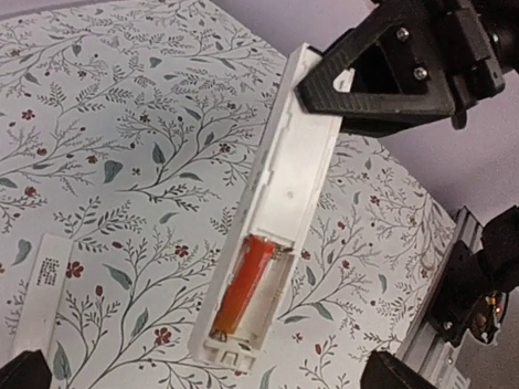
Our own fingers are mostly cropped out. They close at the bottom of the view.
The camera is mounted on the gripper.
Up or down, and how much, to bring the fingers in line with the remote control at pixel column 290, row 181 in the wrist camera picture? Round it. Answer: According to the wrist camera, the remote control at pixel column 290, row 181 sits relative to the claw's center line at 2cm up.
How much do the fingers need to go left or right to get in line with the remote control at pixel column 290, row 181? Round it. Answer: With respect to the gripper tips, the lateral displacement of the remote control at pixel column 290, row 181 is 4cm to the right.
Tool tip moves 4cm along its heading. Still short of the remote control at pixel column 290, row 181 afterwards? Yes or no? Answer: Yes
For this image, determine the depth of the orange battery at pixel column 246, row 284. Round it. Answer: The distance from the camera to the orange battery at pixel column 246, row 284 is 15cm.
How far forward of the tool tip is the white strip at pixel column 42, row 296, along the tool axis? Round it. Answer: Along where the gripper points, the separation between its tips and the white strip at pixel column 42, row 296 is 15cm.
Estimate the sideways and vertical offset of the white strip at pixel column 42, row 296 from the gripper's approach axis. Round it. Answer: Aligning the claw with the white strip at pixel column 42, row 296 in the gripper's frame takes 13cm to the left and 11cm down.
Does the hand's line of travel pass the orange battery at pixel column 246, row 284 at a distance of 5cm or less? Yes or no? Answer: Yes
